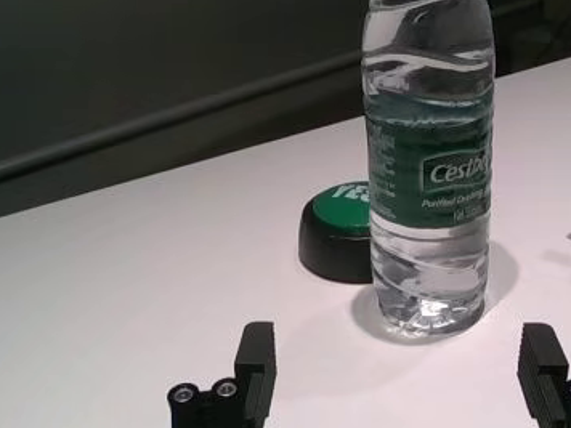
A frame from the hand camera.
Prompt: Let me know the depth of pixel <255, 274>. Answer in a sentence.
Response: The range from the camera to pixel <255, 274> is 41.7 cm.

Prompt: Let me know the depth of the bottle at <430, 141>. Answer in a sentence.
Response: The range from the camera to the bottle at <430, 141> is 28.3 cm.

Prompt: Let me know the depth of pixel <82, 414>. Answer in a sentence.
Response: The range from the camera to pixel <82, 414> is 32.3 cm.

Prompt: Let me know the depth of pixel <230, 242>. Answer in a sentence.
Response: The range from the camera to pixel <230, 242> is 45.8 cm.

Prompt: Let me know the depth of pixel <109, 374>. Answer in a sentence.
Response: The range from the camera to pixel <109, 374> is 34.7 cm.

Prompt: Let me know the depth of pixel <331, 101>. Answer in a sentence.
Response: The range from the camera to pixel <331, 101> is 109.5 cm.

